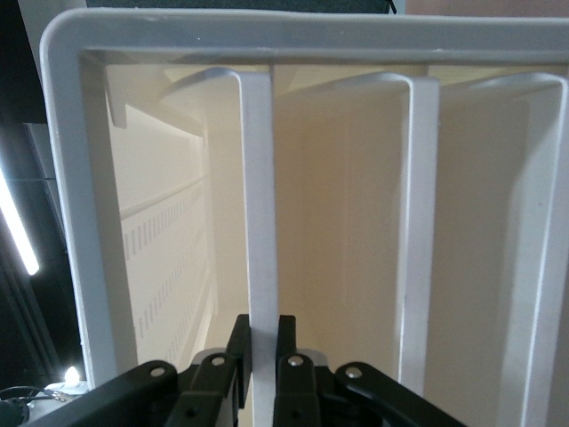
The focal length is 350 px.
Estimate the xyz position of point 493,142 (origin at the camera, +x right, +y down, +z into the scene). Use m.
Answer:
(0.114, -0.041, 0.188)

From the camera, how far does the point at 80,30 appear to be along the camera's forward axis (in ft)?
0.364

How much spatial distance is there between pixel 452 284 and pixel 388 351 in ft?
0.267

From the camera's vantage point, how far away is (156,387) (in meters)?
0.103

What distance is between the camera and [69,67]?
11.3cm

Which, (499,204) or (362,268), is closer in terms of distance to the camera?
(499,204)

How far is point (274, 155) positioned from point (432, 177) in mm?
66

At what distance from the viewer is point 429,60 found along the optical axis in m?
0.130

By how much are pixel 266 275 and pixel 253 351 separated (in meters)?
0.034

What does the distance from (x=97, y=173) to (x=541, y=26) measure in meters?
0.174

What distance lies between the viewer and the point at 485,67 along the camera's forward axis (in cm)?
13.8

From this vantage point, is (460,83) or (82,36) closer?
(82,36)

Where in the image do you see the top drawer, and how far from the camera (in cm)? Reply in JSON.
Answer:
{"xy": [259, 195], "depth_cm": 13.0}

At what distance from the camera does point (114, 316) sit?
0.446 feet

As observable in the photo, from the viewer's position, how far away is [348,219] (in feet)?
0.811

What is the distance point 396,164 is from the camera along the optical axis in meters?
0.158

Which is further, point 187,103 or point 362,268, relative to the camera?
point 362,268

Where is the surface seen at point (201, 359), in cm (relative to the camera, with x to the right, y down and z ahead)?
(-3.2, 5.3, 12.7)
